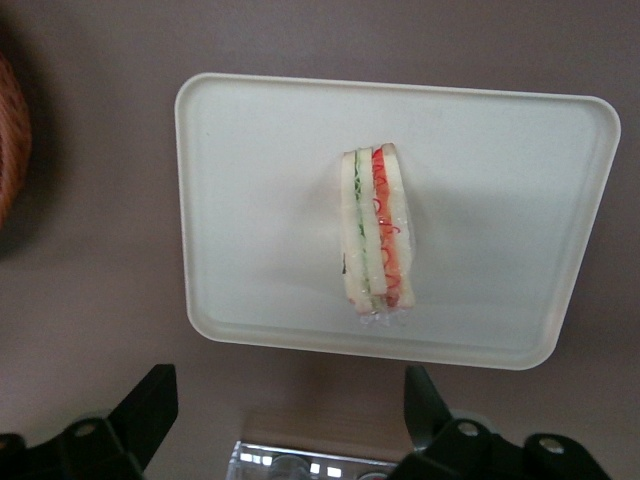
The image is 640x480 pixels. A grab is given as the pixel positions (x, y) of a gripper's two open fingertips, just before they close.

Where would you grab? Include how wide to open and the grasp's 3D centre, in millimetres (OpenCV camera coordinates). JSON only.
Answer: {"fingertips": [[330, 231], [420, 226]], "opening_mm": 76, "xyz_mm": [44, -14, 326]}

